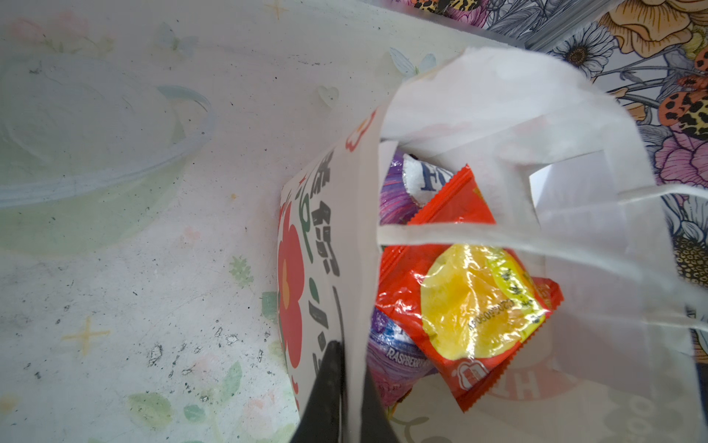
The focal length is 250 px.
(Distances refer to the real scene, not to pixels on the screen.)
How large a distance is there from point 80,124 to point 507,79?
0.372 m

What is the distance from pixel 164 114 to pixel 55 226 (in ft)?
0.473

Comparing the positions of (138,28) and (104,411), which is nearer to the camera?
(104,411)

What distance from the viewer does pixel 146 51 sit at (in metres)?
0.288

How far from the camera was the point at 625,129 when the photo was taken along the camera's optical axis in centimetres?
11.7

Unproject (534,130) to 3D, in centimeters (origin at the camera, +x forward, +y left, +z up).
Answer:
(13.1, -10.1, 4.1)

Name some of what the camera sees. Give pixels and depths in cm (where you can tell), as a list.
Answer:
- paper bag [329,237]
- purple packet [395,192]: 13.0 cm

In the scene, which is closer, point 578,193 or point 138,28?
point 578,193

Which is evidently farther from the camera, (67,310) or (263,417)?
(263,417)

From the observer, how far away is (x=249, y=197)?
1.004 ft

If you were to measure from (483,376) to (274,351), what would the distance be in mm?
237

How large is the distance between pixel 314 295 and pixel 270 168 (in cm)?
23.4

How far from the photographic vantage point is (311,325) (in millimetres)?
127

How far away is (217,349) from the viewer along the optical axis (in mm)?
269

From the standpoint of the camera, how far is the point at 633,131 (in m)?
0.117

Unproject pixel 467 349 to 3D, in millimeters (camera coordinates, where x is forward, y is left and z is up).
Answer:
(122, -60, -62)

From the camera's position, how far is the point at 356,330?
78 millimetres

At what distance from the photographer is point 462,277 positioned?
0.123 meters
